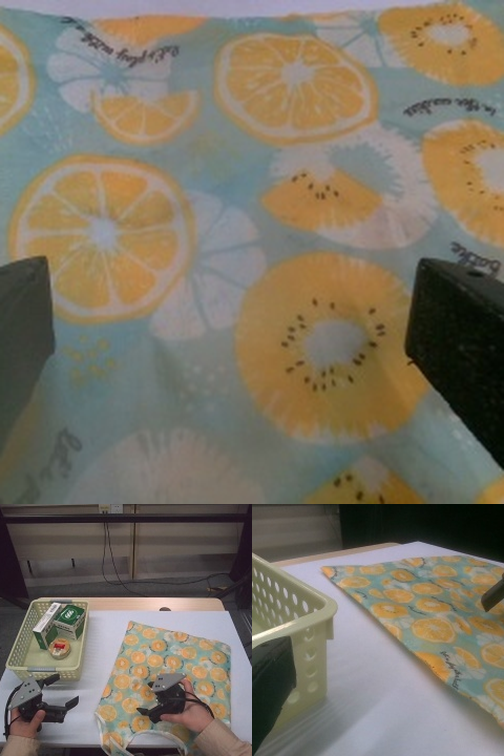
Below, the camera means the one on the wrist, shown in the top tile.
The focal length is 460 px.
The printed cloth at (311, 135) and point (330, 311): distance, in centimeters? It's about 5.6 centimeters.
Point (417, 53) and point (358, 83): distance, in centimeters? It's about 2.9 centimeters.
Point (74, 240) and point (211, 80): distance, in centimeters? It's about 7.0 centimeters.
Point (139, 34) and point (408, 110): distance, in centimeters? It's about 9.5 centimeters.
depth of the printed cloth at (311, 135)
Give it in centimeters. Maybe 14.6 centimeters.
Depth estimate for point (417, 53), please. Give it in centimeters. I'd say 17.0 centimeters.
